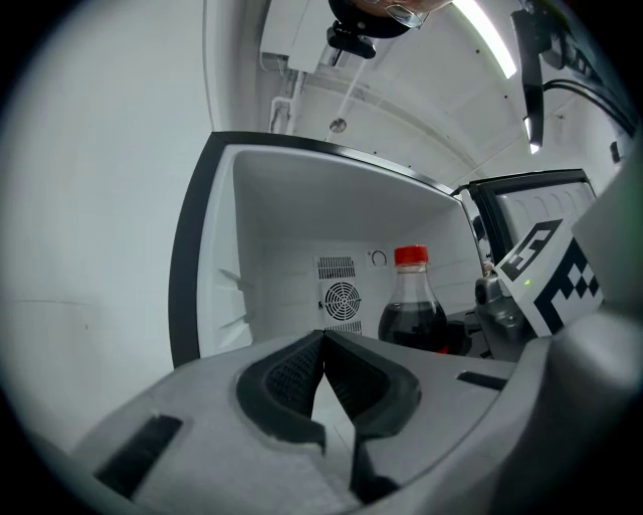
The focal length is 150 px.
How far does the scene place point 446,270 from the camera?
249 mm

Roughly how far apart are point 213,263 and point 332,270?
26.0 cm

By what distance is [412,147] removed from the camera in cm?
227.5

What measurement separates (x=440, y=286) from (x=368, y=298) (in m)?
0.160

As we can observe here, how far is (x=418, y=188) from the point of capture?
7.13 inches

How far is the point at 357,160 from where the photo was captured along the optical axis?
146 millimetres

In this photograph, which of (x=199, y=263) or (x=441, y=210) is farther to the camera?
(x=441, y=210)

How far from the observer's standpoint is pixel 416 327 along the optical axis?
120 mm

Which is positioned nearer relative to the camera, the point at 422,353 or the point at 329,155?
the point at 422,353

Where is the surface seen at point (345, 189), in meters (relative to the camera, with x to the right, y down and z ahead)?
(0.029, -0.084, 0.179)

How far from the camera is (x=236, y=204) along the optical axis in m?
0.129

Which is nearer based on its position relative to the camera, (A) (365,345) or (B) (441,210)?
(A) (365,345)

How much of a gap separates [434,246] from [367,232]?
148 mm

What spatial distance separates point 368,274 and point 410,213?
0.551ft

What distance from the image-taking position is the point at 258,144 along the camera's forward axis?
4.49 inches

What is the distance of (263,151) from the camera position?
116 mm

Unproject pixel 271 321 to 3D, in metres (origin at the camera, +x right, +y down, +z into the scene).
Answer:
(-0.094, 0.122, 0.266)
